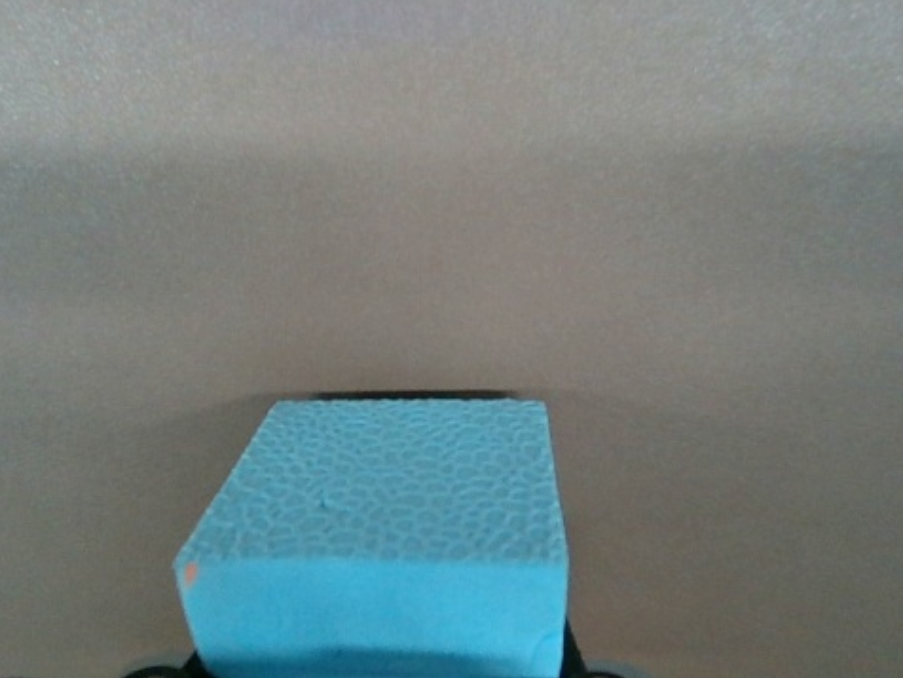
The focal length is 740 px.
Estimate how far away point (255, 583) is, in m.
0.11
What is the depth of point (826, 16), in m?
0.14
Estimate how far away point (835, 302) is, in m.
0.16
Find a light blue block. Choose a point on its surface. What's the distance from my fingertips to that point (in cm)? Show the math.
Where the fingertips would meet: at (401, 641), depth ≈ 16.4 cm
Light blue block: at (372, 572), depth ≈ 10.8 cm
Forward = object depth − fingertip depth = 10.8 − 16.4 = -5.6 cm
Right of the fingertips ≈ -0.1 cm
Down from the fingertips ≈ -3.2 cm
Total distance = √(forward² + right² + down²) = √((-5.6)² + (-0.1)² + (-3.2)²) = 6.5 cm
